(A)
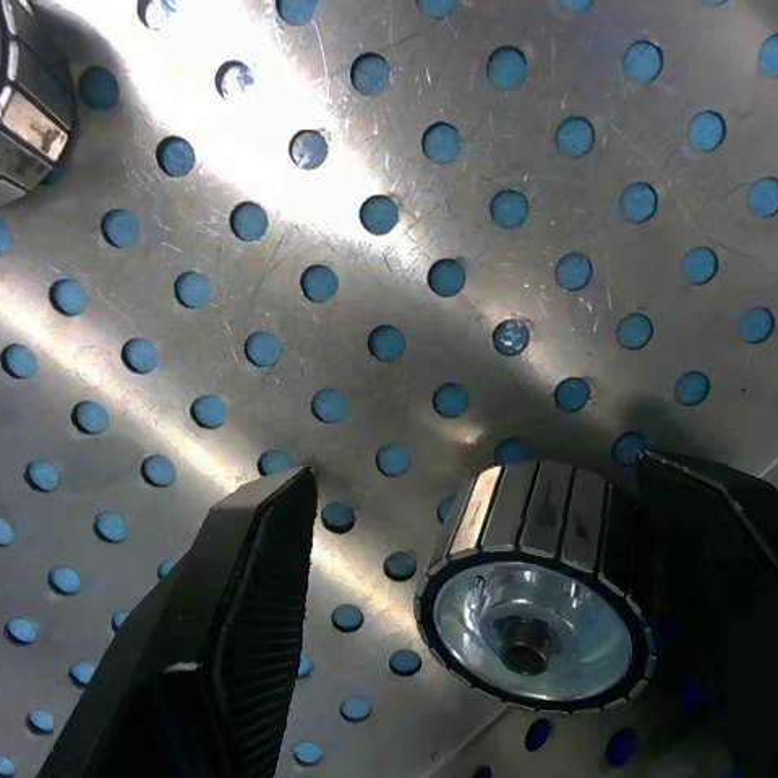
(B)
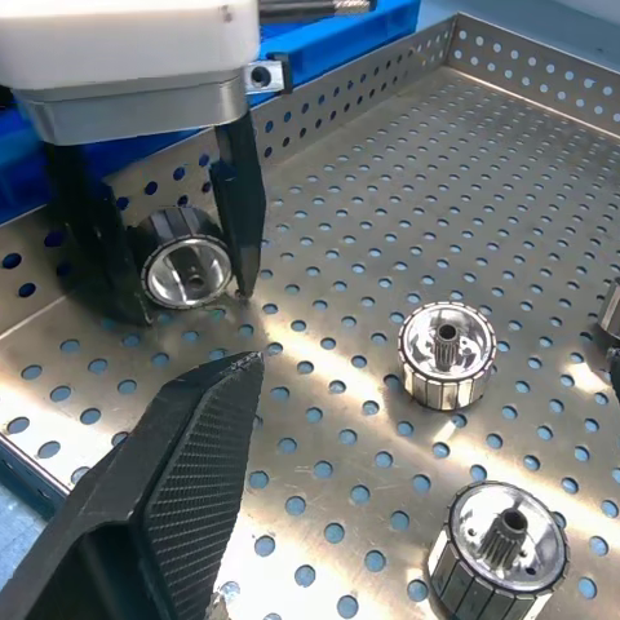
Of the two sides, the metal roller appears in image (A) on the right.
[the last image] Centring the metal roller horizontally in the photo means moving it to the left.
